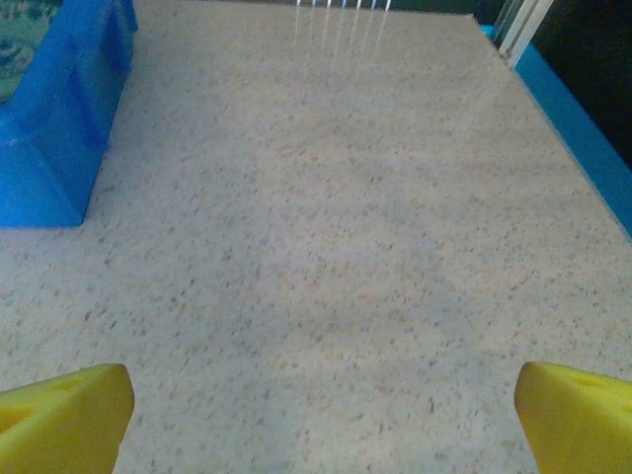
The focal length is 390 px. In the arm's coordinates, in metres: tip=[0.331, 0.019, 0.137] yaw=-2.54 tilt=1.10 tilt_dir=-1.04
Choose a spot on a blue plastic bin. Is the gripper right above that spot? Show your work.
Blue plastic bin: pixel (62, 147)
Spot straight below the gripper: (290, 456)
Error right in the picture ≈ -0.137 m
Error up in the picture ≈ 0.143 m
Picture right, in the arm's axes = (cos(yaw), sin(yaw)) = (cos(-2.54), sin(-2.54)) = (-0.824, -0.566)
Picture up, in the arm's axes = (-sin(yaw), cos(yaw)) = (0.566, -0.824)
Move = error right · picture right + error up · picture up = -0.137 · (-0.824, -0.566) + 0.143 · (0.566, -0.824) = (0.194, -0.040) m
Goal = tip + move = (0.331, 0.019) + (0.194, -0.040) = (0.525, -0.021) m
Length of the move = √(0.194² + (-0.040)²) = 0.198 m
Lined up (within 0.02 m)? 0.198 ≥ 0.02, so no
